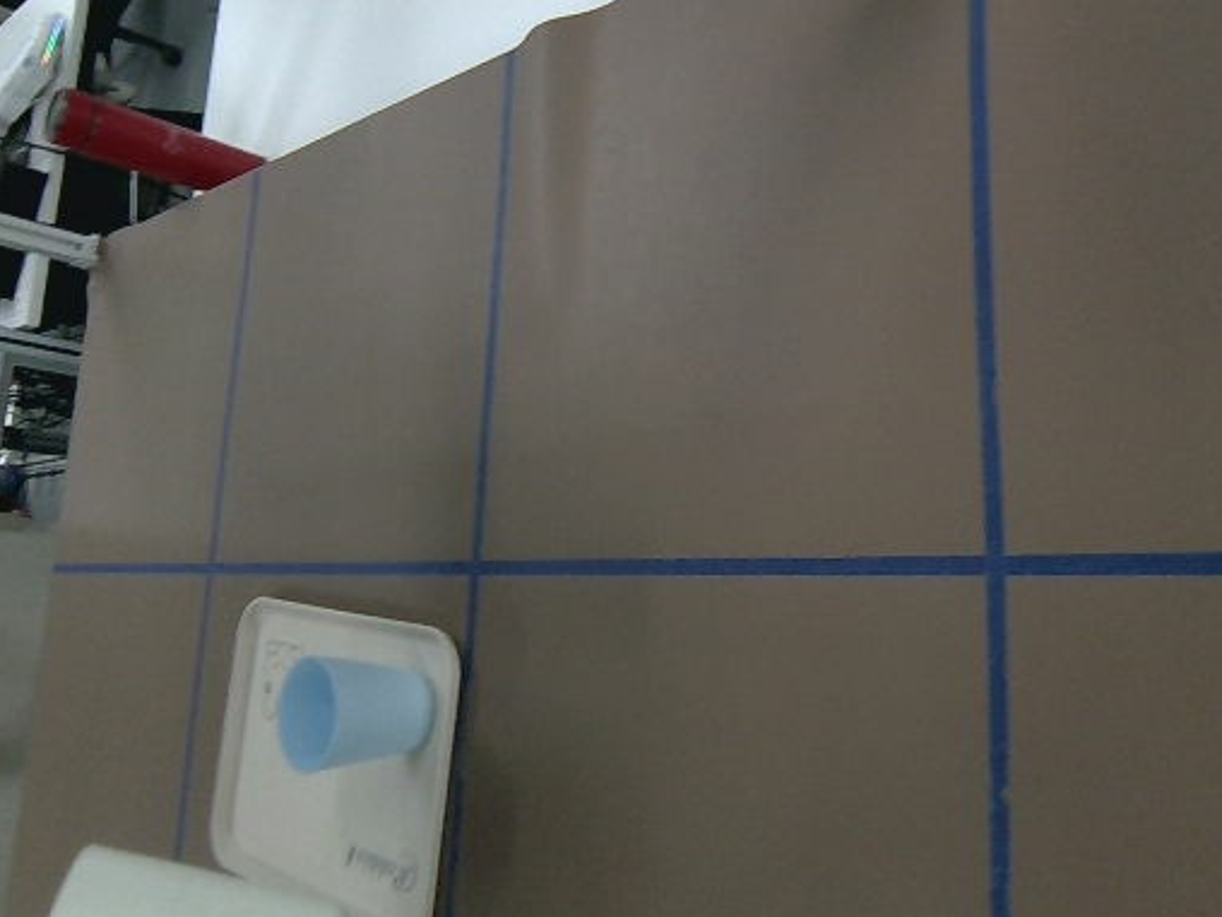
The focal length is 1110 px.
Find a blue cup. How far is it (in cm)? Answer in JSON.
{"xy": [347, 711], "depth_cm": 71.8}
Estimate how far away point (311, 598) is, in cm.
91.7
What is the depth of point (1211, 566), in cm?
46.4
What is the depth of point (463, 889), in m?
0.732
